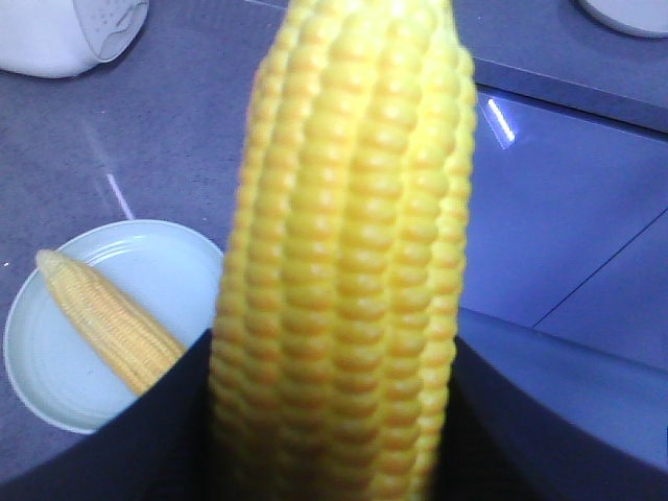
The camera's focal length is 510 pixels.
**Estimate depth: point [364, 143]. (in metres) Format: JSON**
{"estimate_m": 0.085}

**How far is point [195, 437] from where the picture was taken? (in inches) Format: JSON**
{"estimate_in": 3.4}

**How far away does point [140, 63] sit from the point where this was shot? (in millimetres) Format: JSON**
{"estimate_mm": 662}

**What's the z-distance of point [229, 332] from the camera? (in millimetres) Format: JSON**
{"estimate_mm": 93}

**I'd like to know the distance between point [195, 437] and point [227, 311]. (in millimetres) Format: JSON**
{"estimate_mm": 21}

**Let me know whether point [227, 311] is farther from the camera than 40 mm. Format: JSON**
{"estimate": true}

